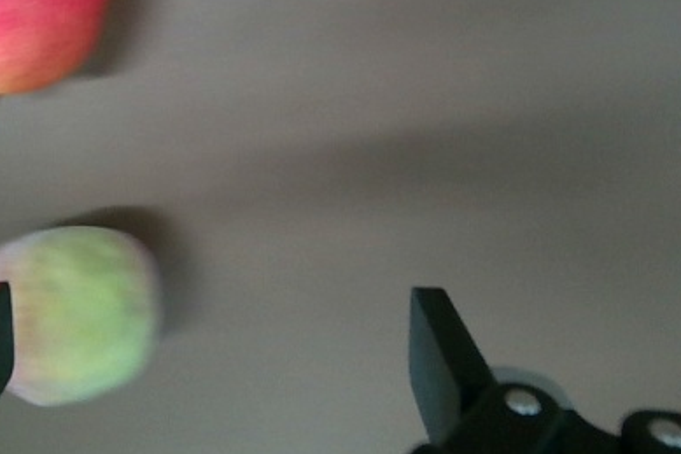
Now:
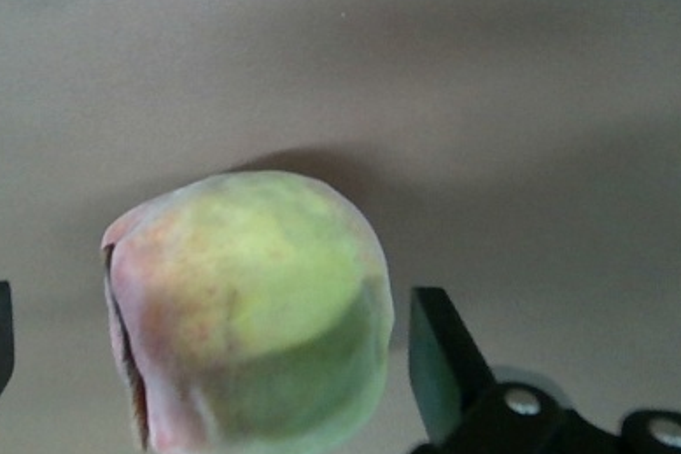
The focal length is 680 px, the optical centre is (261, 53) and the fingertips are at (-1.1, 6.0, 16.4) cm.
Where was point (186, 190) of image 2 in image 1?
[35, 236]
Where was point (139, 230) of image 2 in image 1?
[1, 260]
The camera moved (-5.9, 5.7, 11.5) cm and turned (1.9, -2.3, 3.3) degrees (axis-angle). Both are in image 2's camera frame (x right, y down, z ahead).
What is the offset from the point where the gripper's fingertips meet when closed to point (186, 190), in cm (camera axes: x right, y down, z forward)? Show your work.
Same point in image 1: (35, 236)
Lens distortion: small
With the camera's turn undone = (35, 236) rotated by (-1.9, 2.3, -3.3) degrees = (74, 270)
Disparity in x = 74 - 186 = -112 px
Pixels from centre = 74 - 261 = -187 px
Depth = (focal length × move right - pixels from centre × move ahead) / disparity = (680 × (-5.9) - (-187) × 11.5) / (-112) = (-4012 - (-2150.5)) / (-112) = -1861.5 / (-112) = 16.6 cm
Right of the camera = (x - centre x) × depth / focal length = (186 - 261) × 16.6 / 680 = -1.8 cm
Down from the camera = (y - centre y) × depth / focal length = (190 - 53) × 16.6 / 680 = 3.3 cm
Offset = (right, down, depth) - fingertips = (-1.8, 3.3, 16.6) - (-1.1, 6.0, 16.4) = (-0.7, -2.7, 0.2) cm
Would closing now pinch that exact spot? no
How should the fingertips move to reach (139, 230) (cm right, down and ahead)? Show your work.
Same point in image 1: (1, 260)
Lens distortion: small
With the camera's turn undone = (1, 260) rotated by (-1.9, 2.3, -3.3) degrees = (42, 296)
Disparity in x = 42 - 139 = -97 px
Pixels from centre = 42 - 261 = -219 px
Depth = (focal length × move right - pixels from centre × move ahead) / disparity = (680 × (-5.9) - (-219) × 11.5) / (-97) = (-4012 - (-2518.5)) / (-97) = -1493.5 / (-97) = 15.4 cm
Right of the camera = (x - centre x) × depth / focal length = (139 - 261) × 15.4 / 680 = -2.8 cm
Down from the camera = (y - centre y) × depth / focal length = (230 - 53) × 15.4 / 680 = 4.0 cm
Offset = (right, down, depth) - fingertips = (-2.8, 4.0, 15.4) - (-1.1, 6.0, 16.4) = (-1.7, -2.0, -1.0) cm
Would closing now pinch that exact spot? no
